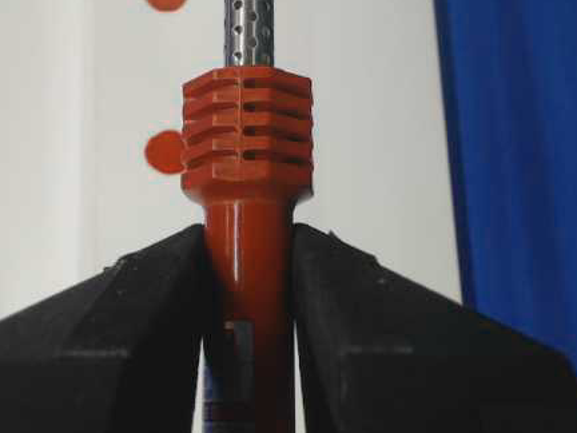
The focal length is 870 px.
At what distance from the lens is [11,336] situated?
8.8 cm

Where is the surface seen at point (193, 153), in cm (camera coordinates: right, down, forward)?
(-1.7, -1.1, 15.3)

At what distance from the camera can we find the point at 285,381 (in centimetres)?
14.6

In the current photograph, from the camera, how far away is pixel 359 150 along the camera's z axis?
34.2cm

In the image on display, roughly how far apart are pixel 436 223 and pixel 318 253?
0.705 feet

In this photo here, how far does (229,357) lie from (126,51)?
8.64 inches

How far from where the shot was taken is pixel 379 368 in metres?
0.081

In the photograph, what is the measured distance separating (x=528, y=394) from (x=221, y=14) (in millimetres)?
287

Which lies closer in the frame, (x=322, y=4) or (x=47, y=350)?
(x=47, y=350)

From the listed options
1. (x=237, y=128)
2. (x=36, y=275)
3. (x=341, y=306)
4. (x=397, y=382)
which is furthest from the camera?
(x=36, y=275)

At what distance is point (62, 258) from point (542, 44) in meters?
0.211

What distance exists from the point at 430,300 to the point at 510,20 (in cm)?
28.3

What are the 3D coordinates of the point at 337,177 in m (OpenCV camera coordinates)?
(0.019, -0.015, 0.339)

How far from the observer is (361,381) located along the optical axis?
0.260ft

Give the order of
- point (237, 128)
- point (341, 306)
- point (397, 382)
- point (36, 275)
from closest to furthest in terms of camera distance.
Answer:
point (397, 382)
point (341, 306)
point (237, 128)
point (36, 275)

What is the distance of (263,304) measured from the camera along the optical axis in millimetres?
147

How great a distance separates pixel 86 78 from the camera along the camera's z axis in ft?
1.108

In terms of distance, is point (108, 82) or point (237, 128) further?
point (108, 82)

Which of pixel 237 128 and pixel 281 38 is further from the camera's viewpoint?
pixel 281 38

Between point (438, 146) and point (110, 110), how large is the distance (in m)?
0.130

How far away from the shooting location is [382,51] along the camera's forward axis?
0.353 meters

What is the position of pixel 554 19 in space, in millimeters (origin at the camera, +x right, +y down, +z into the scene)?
(110, -81, 364)

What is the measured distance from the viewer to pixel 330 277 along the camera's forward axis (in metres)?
0.114
